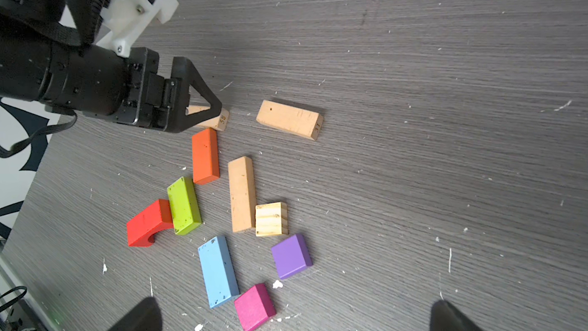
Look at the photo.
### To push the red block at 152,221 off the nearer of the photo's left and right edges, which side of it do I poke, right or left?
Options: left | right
right

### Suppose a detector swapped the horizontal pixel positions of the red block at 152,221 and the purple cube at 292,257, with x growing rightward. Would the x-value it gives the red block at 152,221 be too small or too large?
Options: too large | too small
too large

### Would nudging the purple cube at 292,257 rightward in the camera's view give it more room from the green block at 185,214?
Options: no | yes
yes

